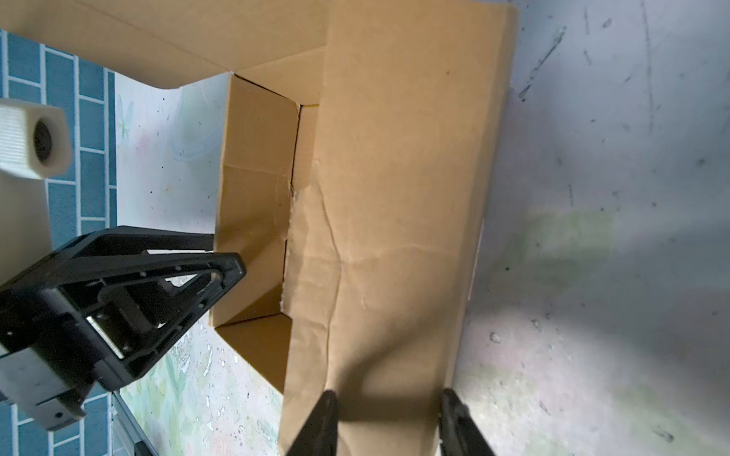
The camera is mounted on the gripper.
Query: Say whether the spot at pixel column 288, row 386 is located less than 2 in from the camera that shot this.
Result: no
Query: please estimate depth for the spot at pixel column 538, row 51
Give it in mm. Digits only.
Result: 120
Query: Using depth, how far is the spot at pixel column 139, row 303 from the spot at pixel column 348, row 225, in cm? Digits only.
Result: 14.3
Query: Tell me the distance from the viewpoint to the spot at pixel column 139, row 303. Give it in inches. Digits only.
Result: 6.3
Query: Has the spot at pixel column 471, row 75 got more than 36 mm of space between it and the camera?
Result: yes
